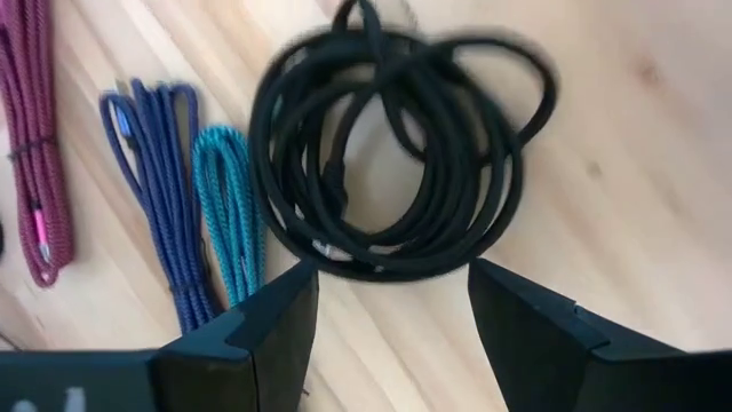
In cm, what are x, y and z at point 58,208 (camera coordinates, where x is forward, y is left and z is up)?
(18.7, 15.3, 0.1)

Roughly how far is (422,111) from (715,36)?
8.1 cm

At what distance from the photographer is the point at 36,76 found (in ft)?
0.577

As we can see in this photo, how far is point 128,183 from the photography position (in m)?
0.163

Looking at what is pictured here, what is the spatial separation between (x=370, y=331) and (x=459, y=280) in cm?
4.4

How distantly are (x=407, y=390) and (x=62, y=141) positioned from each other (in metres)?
0.206

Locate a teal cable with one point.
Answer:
(229, 206)

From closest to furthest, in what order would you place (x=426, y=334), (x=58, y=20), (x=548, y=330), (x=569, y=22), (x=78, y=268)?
(x=548, y=330), (x=569, y=22), (x=426, y=334), (x=58, y=20), (x=78, y=268)

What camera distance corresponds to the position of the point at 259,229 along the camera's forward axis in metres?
0.155

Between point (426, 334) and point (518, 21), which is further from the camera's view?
point (426, 334)

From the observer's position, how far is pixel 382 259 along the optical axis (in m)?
0.128

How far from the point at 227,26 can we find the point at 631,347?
16.1 cm

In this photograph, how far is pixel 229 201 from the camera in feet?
0.503

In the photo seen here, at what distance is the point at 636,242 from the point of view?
11.8cm

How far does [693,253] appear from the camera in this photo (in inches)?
4.49

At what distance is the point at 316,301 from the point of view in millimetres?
100

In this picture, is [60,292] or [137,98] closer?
[137,98]

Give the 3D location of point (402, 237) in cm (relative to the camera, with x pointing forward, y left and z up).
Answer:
(13.2, -1.4, -1.0)
